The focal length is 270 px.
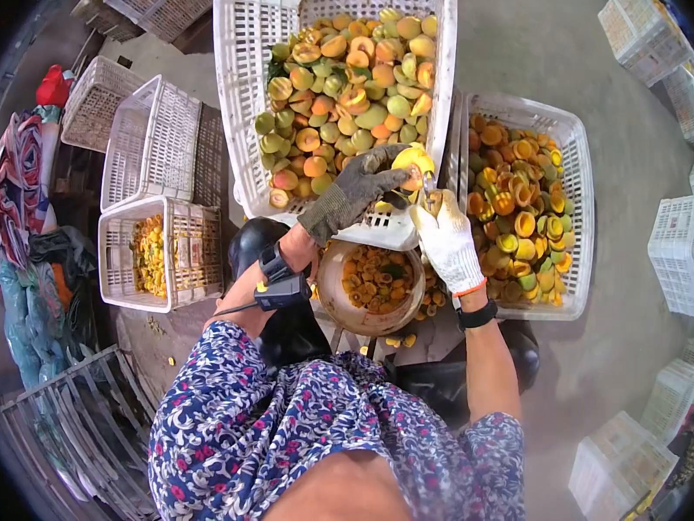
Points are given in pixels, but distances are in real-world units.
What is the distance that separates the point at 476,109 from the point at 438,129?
0.413 m

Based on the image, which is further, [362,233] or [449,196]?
[362,233]

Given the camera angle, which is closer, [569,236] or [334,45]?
[334,45]

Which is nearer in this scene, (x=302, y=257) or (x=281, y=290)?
(x=281, y=290)

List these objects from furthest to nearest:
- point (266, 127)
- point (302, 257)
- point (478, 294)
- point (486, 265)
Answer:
1. point (486, 265)
2. point (266, 127)
3. point (302, 257)
4. point (478, 294)

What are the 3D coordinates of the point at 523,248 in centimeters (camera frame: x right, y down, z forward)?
(39.4, -2.6, 50.2)

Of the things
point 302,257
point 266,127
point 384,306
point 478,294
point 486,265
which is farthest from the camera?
point 384,306

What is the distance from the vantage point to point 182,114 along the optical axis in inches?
33.96

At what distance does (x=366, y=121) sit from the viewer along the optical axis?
50.7 centimetres

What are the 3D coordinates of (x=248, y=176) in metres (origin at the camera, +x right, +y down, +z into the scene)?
(-0.203, -0.171, 0.501)

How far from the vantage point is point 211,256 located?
932 mm

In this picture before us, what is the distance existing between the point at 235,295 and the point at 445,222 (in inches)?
11.78

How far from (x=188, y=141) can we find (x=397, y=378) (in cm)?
121.0

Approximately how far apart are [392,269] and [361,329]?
239mm

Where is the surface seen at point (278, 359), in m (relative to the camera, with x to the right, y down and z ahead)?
(-0.126, 0.181, 0.452)

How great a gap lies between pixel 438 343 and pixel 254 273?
711 millimetres

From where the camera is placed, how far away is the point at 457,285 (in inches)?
12.55

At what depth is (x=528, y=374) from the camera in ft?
1.083

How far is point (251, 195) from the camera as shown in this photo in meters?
0.526

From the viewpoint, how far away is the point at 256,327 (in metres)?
0.373

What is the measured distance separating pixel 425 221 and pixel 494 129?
0.446m

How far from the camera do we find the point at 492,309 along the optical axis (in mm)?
314

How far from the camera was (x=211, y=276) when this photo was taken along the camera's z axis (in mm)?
922
